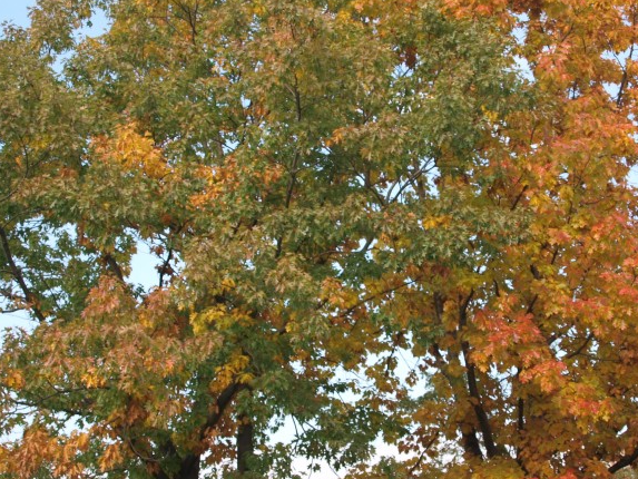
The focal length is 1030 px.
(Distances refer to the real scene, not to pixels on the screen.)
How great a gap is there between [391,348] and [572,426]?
3.53 meters

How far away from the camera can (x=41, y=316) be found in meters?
17.5

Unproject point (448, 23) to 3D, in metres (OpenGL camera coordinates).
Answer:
(2.16, 3.57, -17.41)

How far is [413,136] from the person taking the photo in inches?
607

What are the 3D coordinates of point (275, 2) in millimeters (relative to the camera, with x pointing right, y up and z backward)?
(-641, 3601, -16249)

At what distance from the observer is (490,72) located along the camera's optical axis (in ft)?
51.9

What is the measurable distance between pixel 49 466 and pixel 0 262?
376cm

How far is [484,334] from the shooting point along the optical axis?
53.9 feet

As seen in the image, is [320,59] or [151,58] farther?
[151,58]

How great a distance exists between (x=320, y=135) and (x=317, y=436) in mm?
4869

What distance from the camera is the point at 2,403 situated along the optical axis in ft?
50.5

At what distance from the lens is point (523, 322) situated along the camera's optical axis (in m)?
16.0

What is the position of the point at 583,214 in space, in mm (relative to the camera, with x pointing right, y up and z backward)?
(4202, 403, -16200)

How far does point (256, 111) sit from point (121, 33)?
354 cm

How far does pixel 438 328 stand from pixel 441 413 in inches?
105

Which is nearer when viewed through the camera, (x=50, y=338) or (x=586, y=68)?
(x=50, y=338)

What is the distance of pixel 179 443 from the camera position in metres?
16.9

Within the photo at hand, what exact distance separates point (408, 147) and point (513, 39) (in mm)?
3953

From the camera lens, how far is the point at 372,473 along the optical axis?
61.3 feet

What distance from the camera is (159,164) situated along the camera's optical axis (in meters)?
16.2

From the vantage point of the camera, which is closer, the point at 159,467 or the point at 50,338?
the point at 50,338
